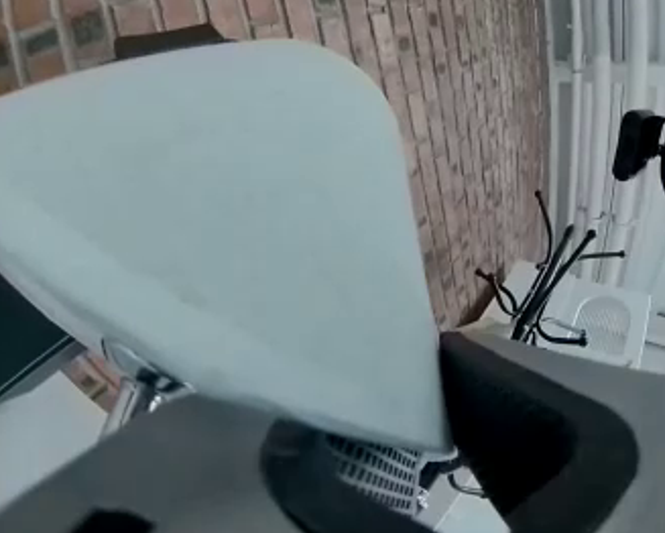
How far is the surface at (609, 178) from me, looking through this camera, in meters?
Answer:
1.083
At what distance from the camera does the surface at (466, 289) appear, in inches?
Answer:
40.4
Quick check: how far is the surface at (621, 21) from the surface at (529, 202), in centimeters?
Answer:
106.9
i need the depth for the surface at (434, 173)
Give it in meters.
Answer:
0.712
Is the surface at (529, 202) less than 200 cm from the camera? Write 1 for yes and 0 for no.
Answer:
1
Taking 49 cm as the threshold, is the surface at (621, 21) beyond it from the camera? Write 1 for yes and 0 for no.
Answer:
1
